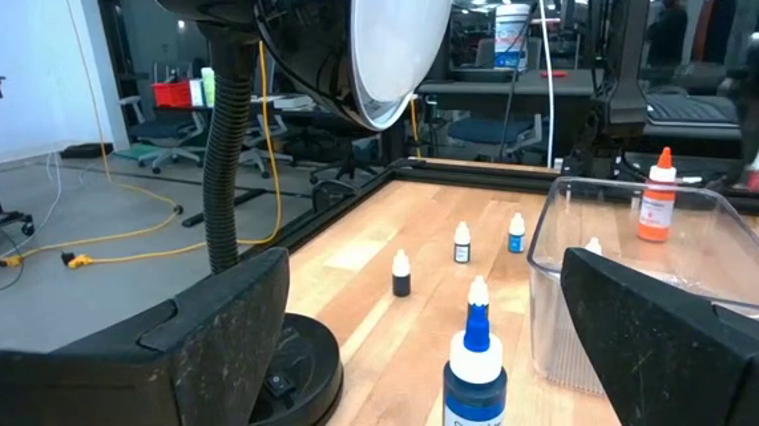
**Swiping the small white-capped bottle at column 461, row 234 away from the gripper: left or right, from the camera's view?**
right

**Moving at the same steady speed straight from the camera, which could the gripper reach last, the blue-topped bottle at column 473, row 372 or the small white-capped bottle at column 461, row 234?**
the small white-capped bottle

**Suppose the small white-capped bottle at column 461, row 234 and the blue-topped bottle at column 473, row 372 were shifted, keeping their distances from the camera, so it looked straight through both. Which would be at the back, the small white-capped bottle at column 461, row 234 or the blue-topped bottle at column 473, row 372?**
the small white-capped bottle

